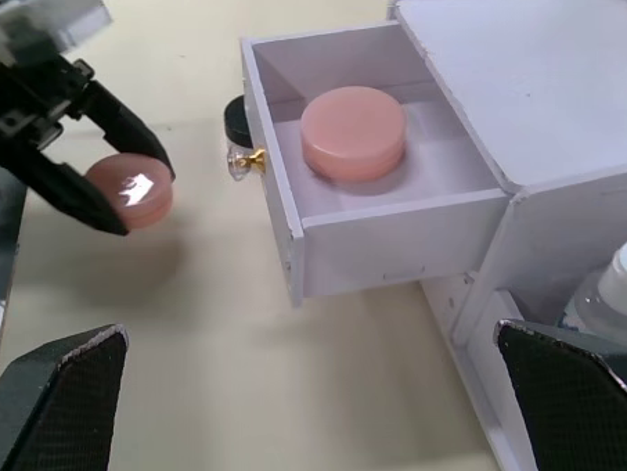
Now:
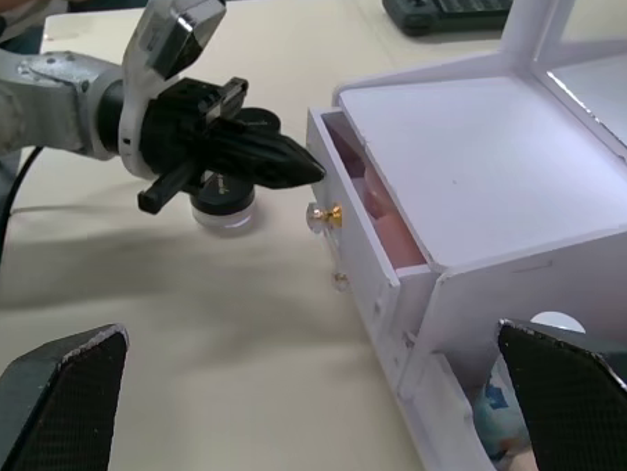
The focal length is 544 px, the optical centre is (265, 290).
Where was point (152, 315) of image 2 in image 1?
[184, 251]
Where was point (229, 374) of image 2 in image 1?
[265, 314]
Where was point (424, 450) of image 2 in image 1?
[478, 400]
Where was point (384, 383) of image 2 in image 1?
[433, 328]
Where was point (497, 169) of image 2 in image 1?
[581, 82]
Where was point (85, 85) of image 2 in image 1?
moved
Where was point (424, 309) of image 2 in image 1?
[490, 238]
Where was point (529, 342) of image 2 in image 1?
on the gripper
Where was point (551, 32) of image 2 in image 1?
out of view
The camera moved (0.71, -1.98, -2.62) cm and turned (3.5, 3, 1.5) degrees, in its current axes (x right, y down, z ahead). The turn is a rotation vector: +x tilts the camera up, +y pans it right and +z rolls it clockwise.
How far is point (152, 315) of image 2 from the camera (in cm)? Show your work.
Match in image 1: (184, 251)
Lens distortion: small
Corrected for the turn = (184, 251) rotated by (-3.5, -3, -1.5) degrees = (154, 287)
Disparity in y = 287 - 315 = -28 px
Pixels from centre = 287 - 290 = -3 px
Depth = (focal length × move down - pixels from centre × move ahead) / disparity = (544 × (-1.98) - (-3) × (-2.62)) / (-28) = (-1077.12 - 7.86) / (-28) = -1084.98 / (-28) = 38.7 cm
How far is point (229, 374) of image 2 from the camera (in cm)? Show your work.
Match in image 1: (265, 314)
Lens distortion: small
Corrected for the turn = (265, 314) rotated by (-3.5, -3, -1.5) degrees = (237, 348)
Disparity in y = 348 - 374 = -26 px
Pixels from centre = 348 - 290 = 58 px
Depth = (focal length × move down - pixels from centre × move ahead) / disparity = (544 × (-1.98) - 58 × (-2.62)) / (-26) = (-1077.12 - (-151.96)) / (-26) = -925.16 / (-26) = 35.6 cm
